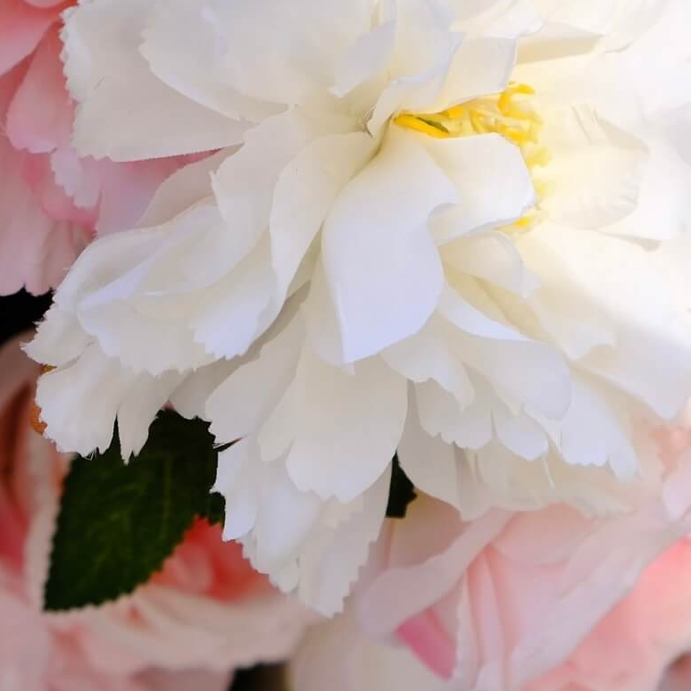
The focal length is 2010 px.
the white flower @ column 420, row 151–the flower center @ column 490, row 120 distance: 0.016m
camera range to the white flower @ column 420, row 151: 0.305m
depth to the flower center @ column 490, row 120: 0.315m
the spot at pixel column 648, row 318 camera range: 0.322m
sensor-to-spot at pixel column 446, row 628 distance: 0.364m
